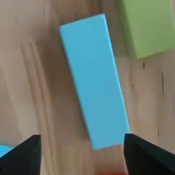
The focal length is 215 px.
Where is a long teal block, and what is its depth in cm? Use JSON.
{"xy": [94, 80], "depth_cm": 14.2}
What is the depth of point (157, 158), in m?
0.076
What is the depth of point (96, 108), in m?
0.149
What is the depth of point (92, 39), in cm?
13.5
